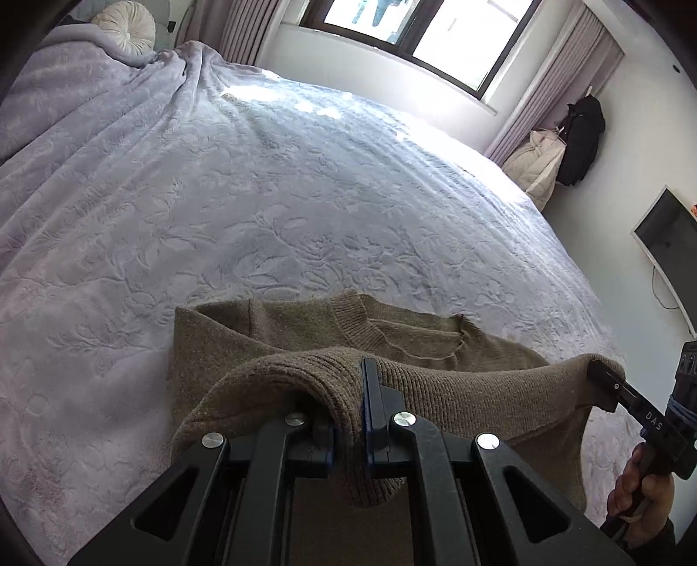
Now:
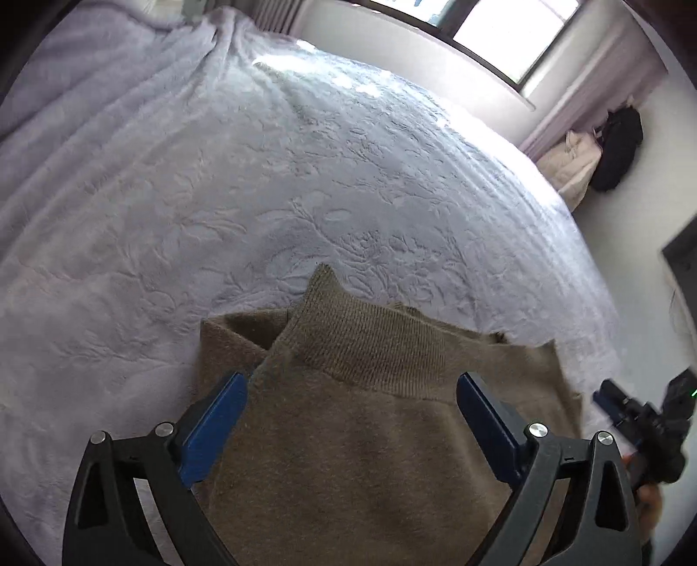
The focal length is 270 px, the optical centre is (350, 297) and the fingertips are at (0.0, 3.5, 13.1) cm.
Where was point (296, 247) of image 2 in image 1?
[258, 251]
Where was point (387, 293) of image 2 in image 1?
[342, 284]
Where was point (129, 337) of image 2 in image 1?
[116, 329]
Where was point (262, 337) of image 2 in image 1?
[226, 321]
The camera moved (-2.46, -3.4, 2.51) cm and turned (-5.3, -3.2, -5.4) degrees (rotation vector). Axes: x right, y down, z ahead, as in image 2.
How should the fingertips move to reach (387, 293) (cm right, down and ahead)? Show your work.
In image 1: (342, 284)
Lens distortion: small
With the camera's turn undone = (342, 284) rotated by (5.3, 3.2, 5.4) degrees = (360, 259)
Parallax in y = 259 − 293 = -34 px
Pixels from centre = 259 − 297 = -38 px
Depth = (focal length × move down − pixels from centre × move ahead) ÷ parallax = (270 × (-3.4) − (-38) × 2.51) ÷ (-34) = (-918 − (-95.38)) ÷ (-34) = -822.62 ÷ (-34) = 24.2 cm
Right of the camera = (x − centre x) × depth ÷ focal length = (387 − 350) × 24.2 ÷ 270 = 3.3 cm
Down from the camera = (y − centre y) × depth ÷ focal length = (293 − 297) × 24.2 ÷ 270 = -0.4 cm
From the fingertips = (right, down, depth) − fingertips = (3.3, -0.4, 24.2) − (0.0, 3.5, 13.1) = (3.3, -3.9, 11.1) cm
If I closed now, would that point be between the fingertips? no
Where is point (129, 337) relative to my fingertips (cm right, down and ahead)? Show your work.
In image 1: (116, 329)
Lens distortion: too large to triangulate
Depth ≈ 13.8 cm
Right of the camera ≈ -15.3 cm
Down from the camera ≈ 2.8 cm
From the fingertips = (right, down, depth) − fingertips = (-15.3, 2.8, 13.8) − (0.0, 3.5, 13.1) = (-15.3, -0.7, 0.7) cm
If I closed now, would that point be between the fingertips? no
